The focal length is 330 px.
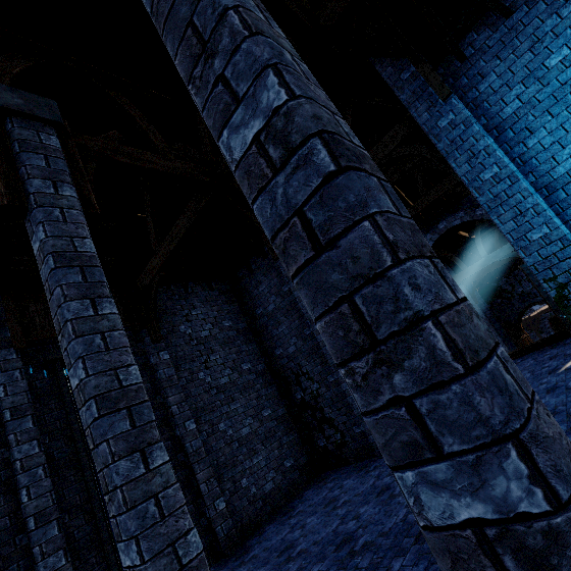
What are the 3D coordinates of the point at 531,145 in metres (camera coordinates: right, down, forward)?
(4.72, -2.67, 6.11)

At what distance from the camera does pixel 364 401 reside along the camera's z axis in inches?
47.0

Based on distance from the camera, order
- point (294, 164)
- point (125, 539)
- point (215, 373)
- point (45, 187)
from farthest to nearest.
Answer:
point (215, 373) → point (45, 187) → point (125, 539) → point (294, 164)

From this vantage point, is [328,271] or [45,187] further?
[45,187]

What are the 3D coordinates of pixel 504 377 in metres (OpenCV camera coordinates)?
(0.71, 0.30, 1.02)

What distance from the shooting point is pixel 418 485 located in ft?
3.49

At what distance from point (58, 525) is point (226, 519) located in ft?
11.0

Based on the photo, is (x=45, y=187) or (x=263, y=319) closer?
(x=45, y=187)

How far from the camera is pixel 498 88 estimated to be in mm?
6427

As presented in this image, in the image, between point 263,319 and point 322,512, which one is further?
point 263,319

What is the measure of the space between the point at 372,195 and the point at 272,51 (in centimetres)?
82

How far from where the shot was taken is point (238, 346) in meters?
10.7

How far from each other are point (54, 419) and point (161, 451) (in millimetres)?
5302

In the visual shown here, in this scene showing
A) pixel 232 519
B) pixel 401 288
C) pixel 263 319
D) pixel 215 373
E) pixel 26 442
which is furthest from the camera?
pixel 263 319

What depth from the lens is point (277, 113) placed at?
1374 millimetres

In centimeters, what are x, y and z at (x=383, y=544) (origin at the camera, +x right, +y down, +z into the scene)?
(140, 367, 444)

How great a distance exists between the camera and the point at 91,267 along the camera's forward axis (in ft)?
12.3

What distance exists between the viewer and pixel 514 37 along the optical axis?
622 cm

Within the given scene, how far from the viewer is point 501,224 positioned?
6259 millimetres

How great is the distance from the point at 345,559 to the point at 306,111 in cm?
578

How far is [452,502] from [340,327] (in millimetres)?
663

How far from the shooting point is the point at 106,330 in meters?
3.44

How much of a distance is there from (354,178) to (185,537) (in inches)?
129
